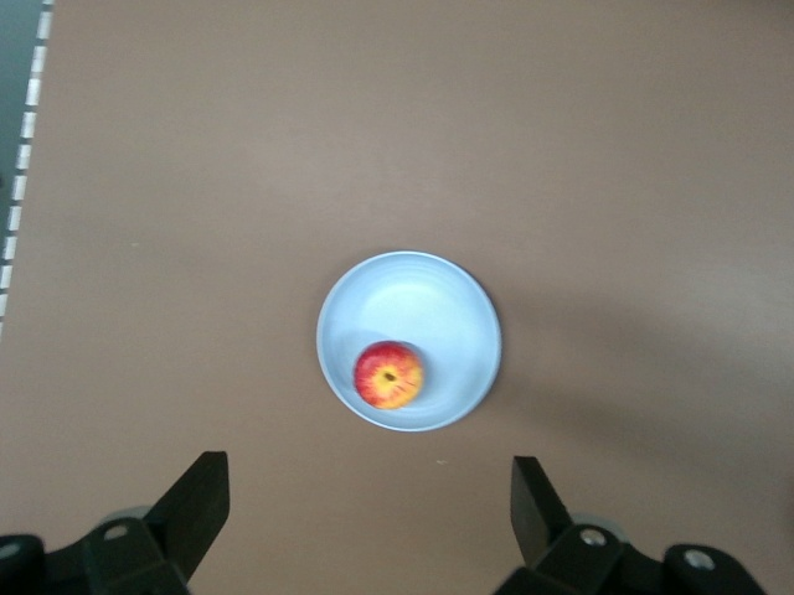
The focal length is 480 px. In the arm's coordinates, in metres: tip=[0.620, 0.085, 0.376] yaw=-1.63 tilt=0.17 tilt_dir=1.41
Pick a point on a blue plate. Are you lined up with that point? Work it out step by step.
Blue plate: at (428, 311)
Spot straight below the gripper: (448, 333)
Offset right in the picture ≈ -0.022 m
Offset up in the picture ≈ 0.025 m
Picture right, in the arm's axes = (cos(yaw), sin(yaw)) = (cos(-1.63), sin(-1.63)) = (-0.059, -0.998)
Picture up, in the arm's axes = (-sin(yaw), cos(yaw)) = (0.998, -0.059)
Move = offset right * picture right + offset up * picture up = -0.022 * (-0.059, -0.998) + 0.025 * (0.998, -0.059) = (0.026, 0.020) m
Target = tip + move = (0.620, 0.085) + (0.026, 0.020) = (0.646, 0.105) m
Distance to move = sqrt(0.026^2 + 0.020^2) = 0.033 m
Lined up (within 0.02 m)? 0.033 >= 0.02, so no
